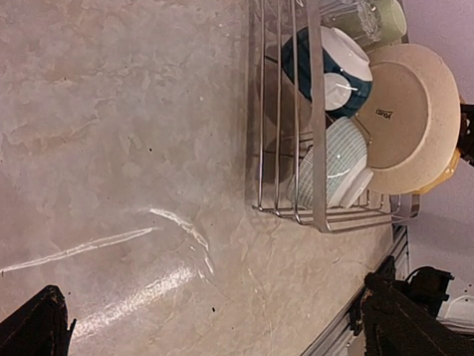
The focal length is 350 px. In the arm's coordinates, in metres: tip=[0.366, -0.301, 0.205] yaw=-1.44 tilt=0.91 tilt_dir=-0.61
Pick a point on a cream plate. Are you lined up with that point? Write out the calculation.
Cream plate: pixel (410, 113)
Going straight down, the gripper lands at: (43, 233)
Offset right in the image ≈ 0.346 m
Offset up in the image ≈ 0.111 m
Image right, in the arm's axes = (cos(yaw), sin(yaw)) = (cos(-1.44), sin(-1.44)) = (0.130, -0.991)
Image up, in the arm's axes = (-sin(yaw), cos(yaw)) = (0.991, 0.130)
Move = offset right * image right + offset up * image up = 0.346 * (0.130, -0.991) + 0.111 * (0.991, 0.130) = (0.155, -0.328) m
New position = tip + move = (0.366, -0.301) + (0.155, -0.328) = (0.521, -0.629) m
Length of the move = sqrt(0.155^2 + (-0.328)^2) = 0.363 m
Lined up (within 0.02 m)? 0.363 >= 0.02, so no
